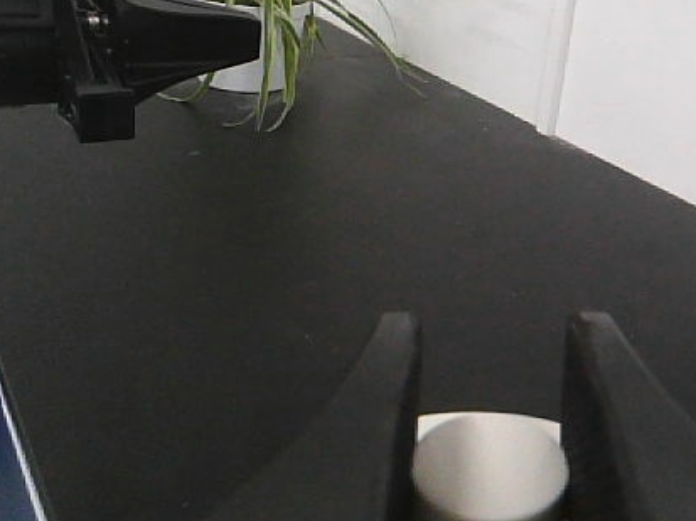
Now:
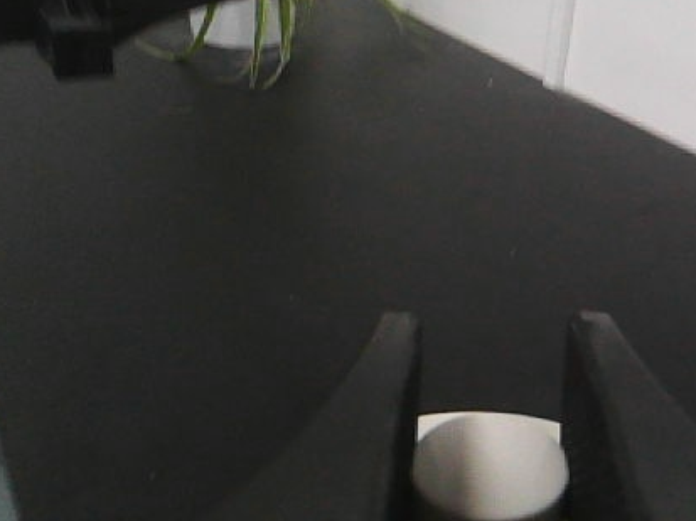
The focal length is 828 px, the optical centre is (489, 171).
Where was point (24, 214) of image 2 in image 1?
[44, 252]
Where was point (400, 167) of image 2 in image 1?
[402, 210]
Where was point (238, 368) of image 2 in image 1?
[255, 401]
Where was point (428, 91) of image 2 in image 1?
[427, 136]
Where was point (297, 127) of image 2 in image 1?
[302, 169]
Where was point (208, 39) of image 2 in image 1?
[215, 82]
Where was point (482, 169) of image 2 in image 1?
[480, 213]
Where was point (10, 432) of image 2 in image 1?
[43, 460]
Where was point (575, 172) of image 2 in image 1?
[569, 217]
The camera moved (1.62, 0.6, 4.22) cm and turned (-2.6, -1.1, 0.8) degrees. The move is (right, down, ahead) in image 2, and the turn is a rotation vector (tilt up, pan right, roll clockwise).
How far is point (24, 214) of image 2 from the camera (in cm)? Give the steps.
Match in image 1: (44, 252)
Lens distortion: small
Without the rotation = (44, 252) rotated by (2.6, 1.1, -0.8) degrees = (67, 220)
Disparity in x = 67 - 24 = 43 px
Pixels from centre = 67 - 489 = -422 px
Depth = (focal length * move right - pixels from centre * move ahead) / disparity = (828 * 1.62 - (-422) * 4.22) / 43 = (1341.36 - (-1780.84)) / 43 = 3122.2 / 43 = 72.6 cm
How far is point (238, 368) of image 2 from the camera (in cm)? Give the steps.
Match in image 1: (255, 401)
Lens distortion: small
Without the rotation = (255, 401) rotated by (2.6, 1.1, -0.8) degrees = (278, 363)
Disparity in x = 278 - 238 = 40 px
Pixels from centre = 278 - 489 = -211 px
Depth = (focal length * move right - pixels from centre * move ahead) / disparity = (828 * 1.62 - (-211) * 4.22) / 40 = (1341.36 - (-890.42)) / 40 = 2231.78 / 40 = 55.8 cm
